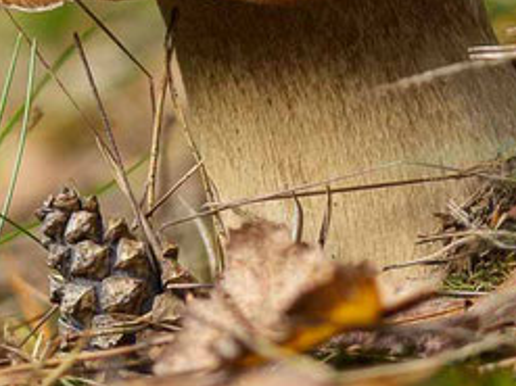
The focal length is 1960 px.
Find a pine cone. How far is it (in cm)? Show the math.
Pixel: (101, 270)
Edges: (53, 195), (141, 328)
Span in the image = √((141 - 53)² + (328 - 195)²) = 159 px
Actual span ≈ 3.2 cm
Distance = focal length × actual span / span in the image = 1960 × 3.2 / 159 = 39.4 cm
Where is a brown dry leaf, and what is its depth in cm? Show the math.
Pixel: (272, 303)
Edges: (157, 362), (368, 268)
Span in the image = √((368 - 157)² + (362 - 268)²) = 231 px
Actual span ≈ 3.9 cm
Distance = focal length × actual span / span in the image = 1960 × 3.9 / 231 = 33.1 cm
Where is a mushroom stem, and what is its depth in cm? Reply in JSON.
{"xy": [339, 103], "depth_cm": 40.8}
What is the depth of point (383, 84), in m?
0.404
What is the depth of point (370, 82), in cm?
40.7
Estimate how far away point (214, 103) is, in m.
0.423
